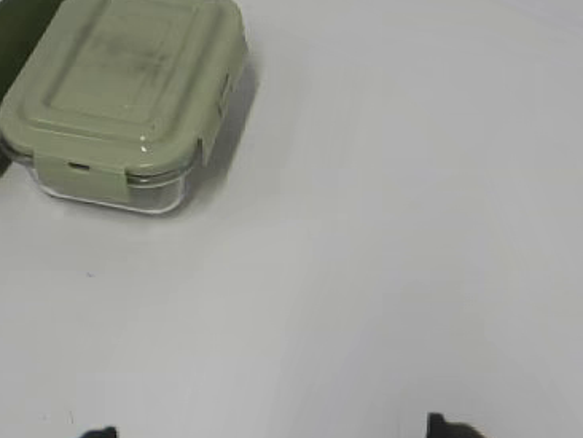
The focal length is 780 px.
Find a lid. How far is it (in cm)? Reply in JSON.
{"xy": [118, 93], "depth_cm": 39.8}
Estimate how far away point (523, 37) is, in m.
0.52
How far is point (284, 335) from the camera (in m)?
0.39
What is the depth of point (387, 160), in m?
0.46
